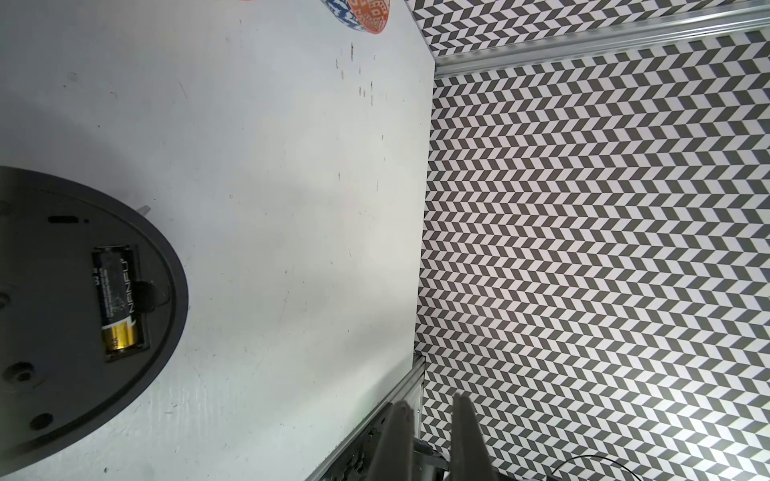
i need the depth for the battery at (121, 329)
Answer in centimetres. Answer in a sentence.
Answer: The battery at (121, 329) sits 14.5 centimetres from the camera.
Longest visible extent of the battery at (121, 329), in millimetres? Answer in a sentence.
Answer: The longest side of the battery at (121, 329) is approximately 53 millimetres.
